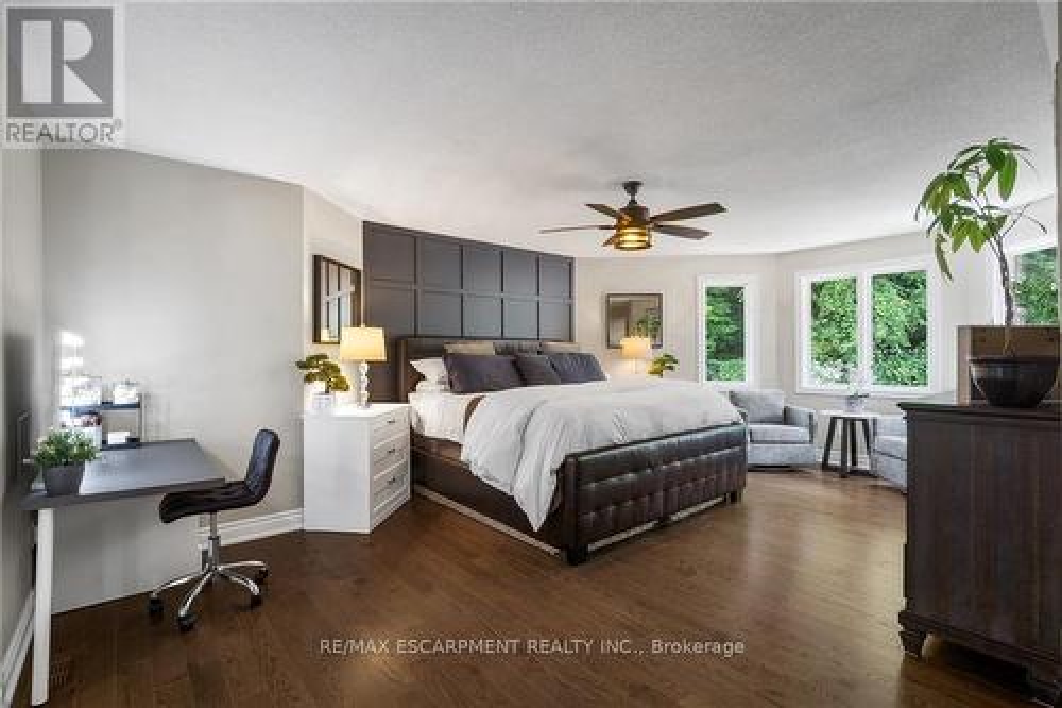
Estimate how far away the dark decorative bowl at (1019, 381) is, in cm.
185.1
